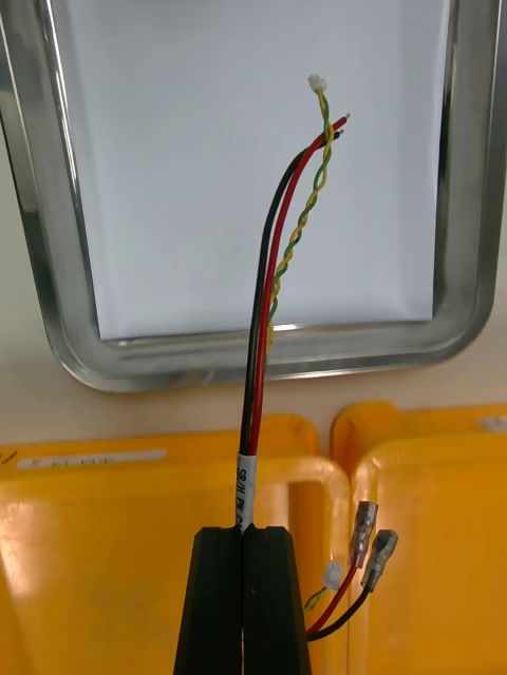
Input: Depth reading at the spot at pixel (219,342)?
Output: 26.9 centimetres.
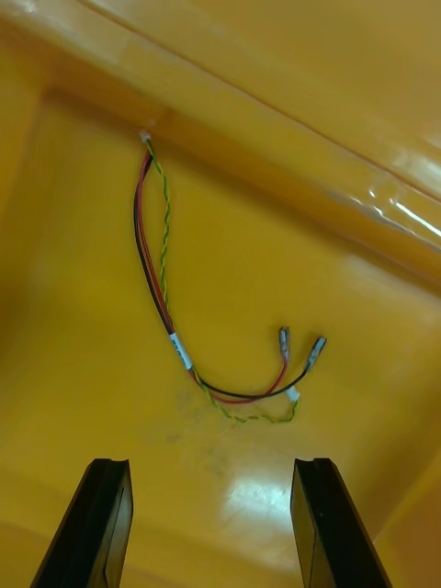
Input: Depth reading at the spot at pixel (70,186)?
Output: 18.8 centimetres.
